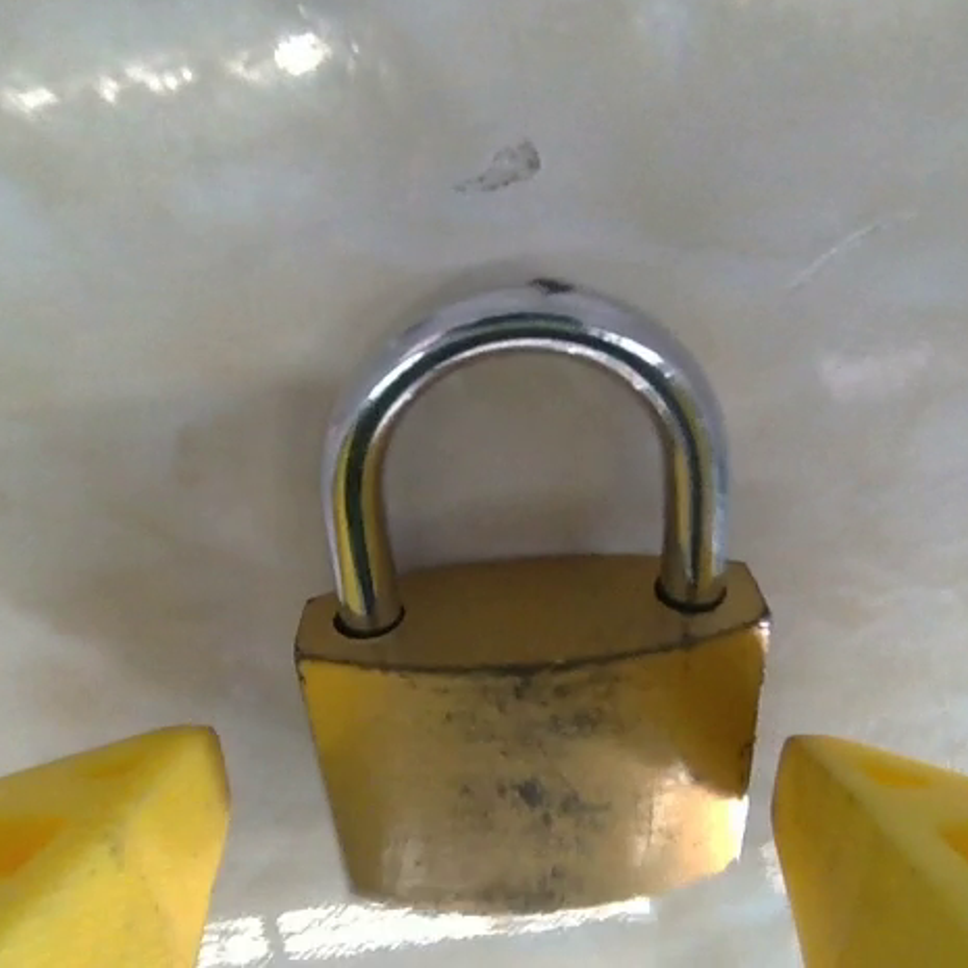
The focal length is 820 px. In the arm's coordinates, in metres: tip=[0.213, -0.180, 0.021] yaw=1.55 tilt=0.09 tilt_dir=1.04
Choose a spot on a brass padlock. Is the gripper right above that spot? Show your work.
Brass padlock: pixel (540, 750)
Spot straight below the gripper: (501, 774)
Gap right in the picture ≈ 0.004 m
Gap up in the picture ≈ 0.010 m
Picture right, in the arm's axes = (cos(yaw), sin(yaw)) = (cos(1.55), sin(1.55)) = (0.021, 1.000)
Picture up, in the arm's axes = (-sin(yaw), cos(yaw)) = (-1.000, 0.021)
Move = gap right × picture right + gap up × picture up = 0.004 × (0.021, 1.000) + 0.010 × (-1.000, 0.021) = (-0.010, 0.004) m
New position = tip + move = (0.213, -0.180) + (-0.010, 0.004) = (0.203, -0.176) m
Length of the move = √((-0.010)² + 0.004²) = 0.011 m
Lined up (within 0.02 m)? 0.011 < 0.02, so yes
